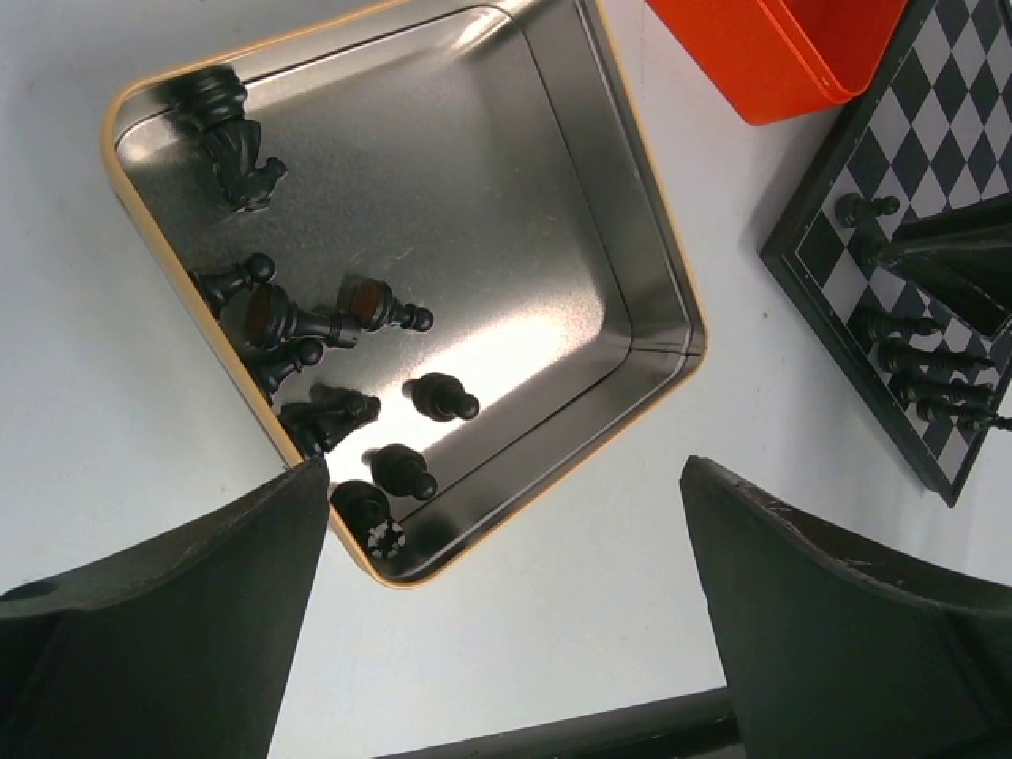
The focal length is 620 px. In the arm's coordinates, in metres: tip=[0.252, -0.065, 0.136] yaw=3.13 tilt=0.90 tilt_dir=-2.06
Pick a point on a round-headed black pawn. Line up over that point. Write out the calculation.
Round-headed black pawn: at (440, 396)
Spot straight below the gripper: (367, 402)
Gap right in the image ~ 0.033 m
Gap up in the image ~ -0.001 m
Image right, in the arm's axes = (cos(yaw), sin(yaw)) = (cos(3.13), sin(3.13)) = (-1.000, 0.012)
Image up, in the arm's axes = (-sin(yaw), cos(yaw)) = (-0.012, -1.000)
Move = gap right * image right + gap up * image up = 0.033 * (-1.000, 0.012) + (-0.001) * (-0.012, -1.000) = (-0.033, 0.001) m
Target = tip + move = (0.252, -0.065) + (-0.033, 0.001) = (0.219, -0.064) m
Distance to move = sqrt((-0.033)**2 + 0.001**2) = 0.033 m
Lined up before the move (within 0.02 m)? 0.033 >= 0.02, so no
